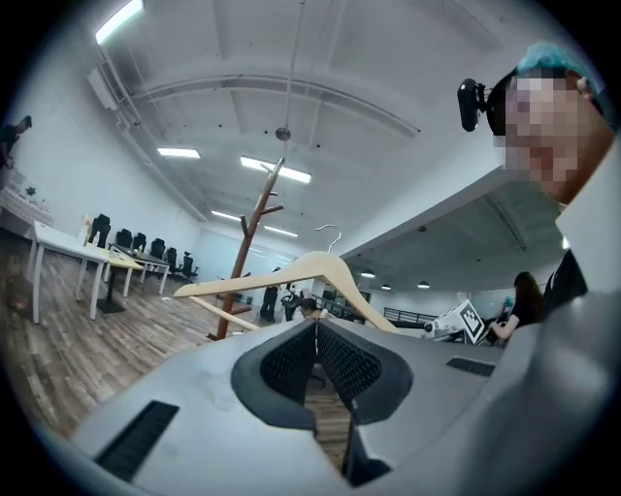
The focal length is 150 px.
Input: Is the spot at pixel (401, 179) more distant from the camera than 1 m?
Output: Yes.
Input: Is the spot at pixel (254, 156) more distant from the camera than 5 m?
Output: No.
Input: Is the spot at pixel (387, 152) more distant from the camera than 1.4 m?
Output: Yes.
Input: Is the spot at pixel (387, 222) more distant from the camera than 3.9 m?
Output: No.
